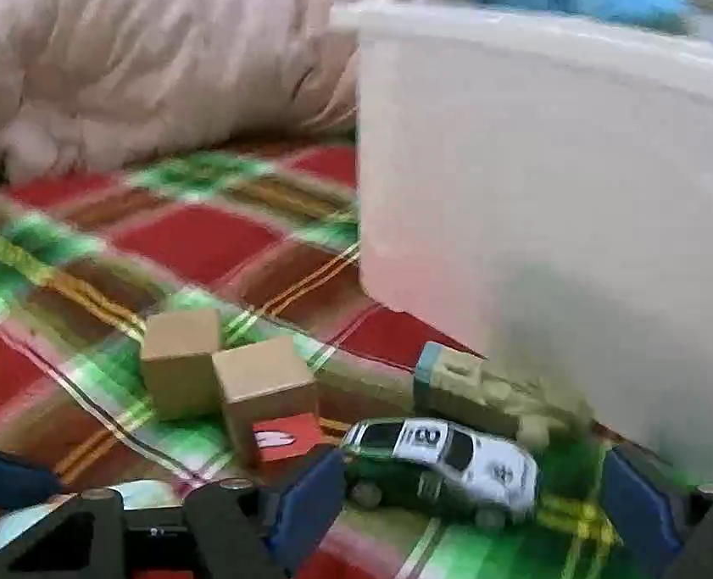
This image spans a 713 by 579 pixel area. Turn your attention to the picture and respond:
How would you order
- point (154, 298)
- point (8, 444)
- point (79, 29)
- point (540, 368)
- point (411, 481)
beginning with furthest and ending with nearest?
point (79, 29) → point (154, 298) → point (540, 368) → point (8, 444) → point (411, 481)

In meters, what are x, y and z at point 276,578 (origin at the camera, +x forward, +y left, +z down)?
(0.069, 0.011, 0.034)

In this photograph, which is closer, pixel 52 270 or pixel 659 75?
pixel 659 75

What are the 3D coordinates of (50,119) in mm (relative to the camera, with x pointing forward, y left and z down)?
(459, 254, -135)

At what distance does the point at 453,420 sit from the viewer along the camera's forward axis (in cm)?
21.4

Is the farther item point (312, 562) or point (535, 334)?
point (535, 334)

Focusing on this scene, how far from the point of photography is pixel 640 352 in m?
0.192

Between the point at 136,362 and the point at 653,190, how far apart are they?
0.664ft

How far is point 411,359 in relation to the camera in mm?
255

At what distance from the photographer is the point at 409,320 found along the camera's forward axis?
0.282 metres

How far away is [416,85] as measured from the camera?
0.778ft

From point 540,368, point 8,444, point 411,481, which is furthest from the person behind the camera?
point 540,368

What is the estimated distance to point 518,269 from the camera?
226 mm

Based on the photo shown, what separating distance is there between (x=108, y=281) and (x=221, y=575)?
0.258 meters

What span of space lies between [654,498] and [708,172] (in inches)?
4.14

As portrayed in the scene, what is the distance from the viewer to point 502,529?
0.568 ft

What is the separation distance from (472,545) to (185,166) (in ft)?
1.253

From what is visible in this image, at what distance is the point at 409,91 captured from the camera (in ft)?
0.791

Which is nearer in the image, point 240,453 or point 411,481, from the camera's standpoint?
point 411,481

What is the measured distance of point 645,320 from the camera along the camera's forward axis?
18.7 centimetres

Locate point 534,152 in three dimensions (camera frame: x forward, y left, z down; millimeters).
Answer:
(203, -59, -47)

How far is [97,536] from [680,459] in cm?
18.7

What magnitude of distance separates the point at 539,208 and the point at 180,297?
171 mm
